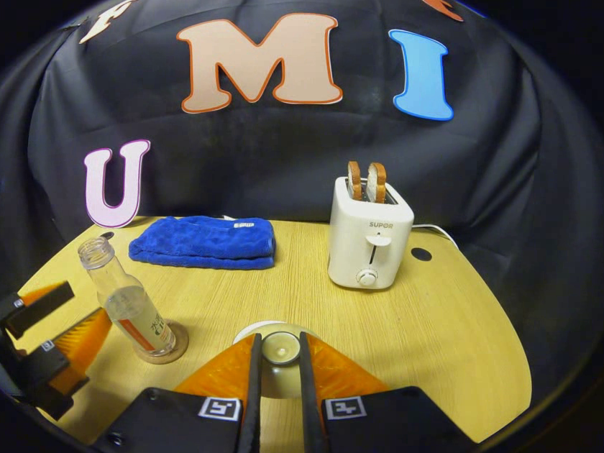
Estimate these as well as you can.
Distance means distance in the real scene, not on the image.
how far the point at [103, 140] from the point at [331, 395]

91.6 centimetres.

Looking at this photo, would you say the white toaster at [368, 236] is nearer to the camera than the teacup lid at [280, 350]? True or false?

False.

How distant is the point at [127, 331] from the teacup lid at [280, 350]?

19.9 centimetres.

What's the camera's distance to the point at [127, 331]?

17.8 centimetres.

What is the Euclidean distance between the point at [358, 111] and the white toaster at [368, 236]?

35.8 centimetres.

